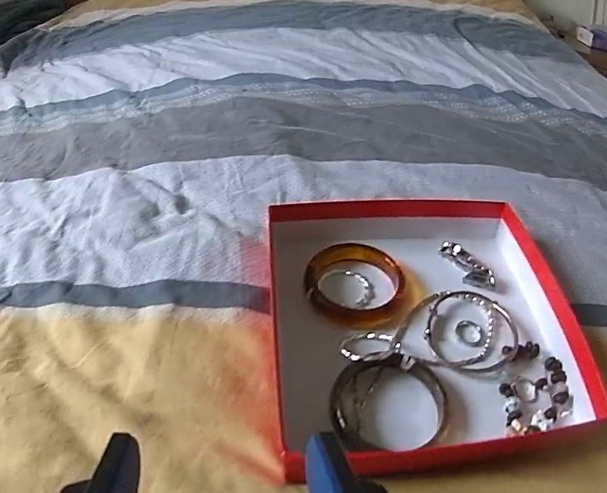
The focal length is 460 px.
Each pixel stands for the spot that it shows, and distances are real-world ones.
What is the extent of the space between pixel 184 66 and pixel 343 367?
0.644 metres

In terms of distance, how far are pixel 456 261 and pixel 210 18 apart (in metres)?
0.966

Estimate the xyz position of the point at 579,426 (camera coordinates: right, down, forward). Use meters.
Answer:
(0.162, 0.092, 0.214)

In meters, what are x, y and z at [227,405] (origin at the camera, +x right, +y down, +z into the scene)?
(-0.044, 0.093, 0.257)

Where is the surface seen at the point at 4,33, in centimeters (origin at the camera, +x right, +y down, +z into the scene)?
(-113.6, -92.9, 142.7)

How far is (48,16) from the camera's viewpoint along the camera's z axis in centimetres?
153.4

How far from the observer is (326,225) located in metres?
0.367

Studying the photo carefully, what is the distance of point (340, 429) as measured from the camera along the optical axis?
24.8cm

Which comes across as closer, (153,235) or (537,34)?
(153,235)

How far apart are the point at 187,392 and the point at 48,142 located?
475mm

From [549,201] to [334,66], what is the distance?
0.419 meters

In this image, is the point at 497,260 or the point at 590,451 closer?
the point at 590,451

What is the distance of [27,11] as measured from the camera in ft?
4.857

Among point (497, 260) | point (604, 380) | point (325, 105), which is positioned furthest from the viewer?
point (325, 105)

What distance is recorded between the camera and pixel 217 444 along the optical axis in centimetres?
23.7

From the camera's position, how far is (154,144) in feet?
1.669

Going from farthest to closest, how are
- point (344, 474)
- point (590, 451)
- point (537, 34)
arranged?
1. point (537, 34)
2. point (590, 451)
3. point (344, 474)

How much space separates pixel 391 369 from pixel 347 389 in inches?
1.31

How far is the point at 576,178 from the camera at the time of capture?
465 millimetres

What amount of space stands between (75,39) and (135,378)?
116.9 centimetres

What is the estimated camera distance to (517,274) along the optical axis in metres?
0.348

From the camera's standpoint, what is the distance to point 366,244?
35.7 cm

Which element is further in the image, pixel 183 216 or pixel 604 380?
pixel 183 216
